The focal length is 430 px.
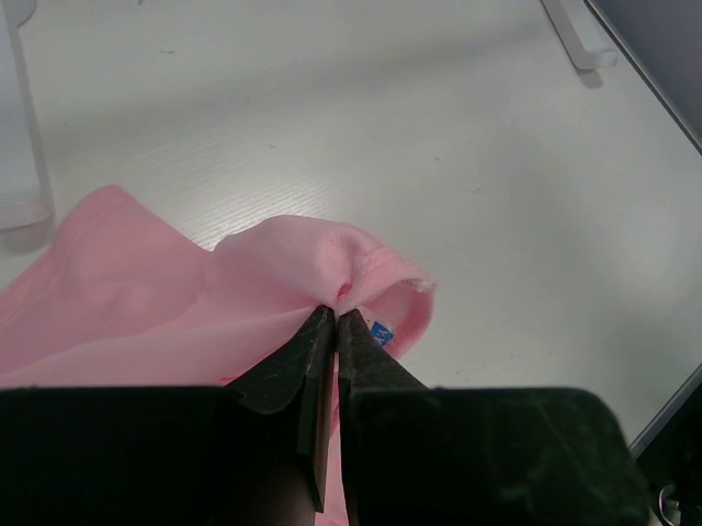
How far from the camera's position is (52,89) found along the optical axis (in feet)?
0.960

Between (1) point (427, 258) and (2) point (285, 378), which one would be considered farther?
(1) point (427, 258)

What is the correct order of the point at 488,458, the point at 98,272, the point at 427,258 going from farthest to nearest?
the point at 427,258 → the point at 98,272 → the point at 488,458

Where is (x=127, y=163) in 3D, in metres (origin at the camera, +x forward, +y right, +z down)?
(0.292, -0.155, -0.072)

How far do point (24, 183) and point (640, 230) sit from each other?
49.8 centimetres

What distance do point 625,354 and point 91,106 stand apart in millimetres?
458

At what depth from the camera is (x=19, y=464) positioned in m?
0.030

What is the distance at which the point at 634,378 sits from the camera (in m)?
0.356

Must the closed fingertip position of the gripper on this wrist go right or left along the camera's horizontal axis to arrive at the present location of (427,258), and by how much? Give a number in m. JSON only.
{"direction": "right", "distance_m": 0.063}

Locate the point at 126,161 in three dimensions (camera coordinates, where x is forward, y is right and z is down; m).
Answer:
(0.292, -0.156, -0.074)

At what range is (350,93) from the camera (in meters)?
0.362

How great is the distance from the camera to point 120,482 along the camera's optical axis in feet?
0.097

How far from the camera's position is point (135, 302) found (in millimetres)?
253

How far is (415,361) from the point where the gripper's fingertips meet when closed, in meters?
0.172

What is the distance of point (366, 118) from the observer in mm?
359

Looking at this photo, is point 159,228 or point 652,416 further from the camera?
point 652,416

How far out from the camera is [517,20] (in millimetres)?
451

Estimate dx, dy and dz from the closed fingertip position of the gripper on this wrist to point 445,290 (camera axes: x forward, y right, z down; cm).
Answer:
(18.1, 7.6, 0.1)

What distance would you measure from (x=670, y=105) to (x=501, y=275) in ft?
1.134

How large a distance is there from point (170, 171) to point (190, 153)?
0.065 feet

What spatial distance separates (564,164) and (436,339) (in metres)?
0.226

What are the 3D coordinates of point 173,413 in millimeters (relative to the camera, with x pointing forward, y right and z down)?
(33, -14, 11)

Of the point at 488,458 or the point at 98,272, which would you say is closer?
the point at 488,458

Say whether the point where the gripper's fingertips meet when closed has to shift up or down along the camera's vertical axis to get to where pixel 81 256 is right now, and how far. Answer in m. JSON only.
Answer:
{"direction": "up", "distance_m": 0.024}

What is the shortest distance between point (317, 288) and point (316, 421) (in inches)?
2.58

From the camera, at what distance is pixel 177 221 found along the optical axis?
28.9 cm

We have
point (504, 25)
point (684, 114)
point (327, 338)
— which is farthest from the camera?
point (684, 114)
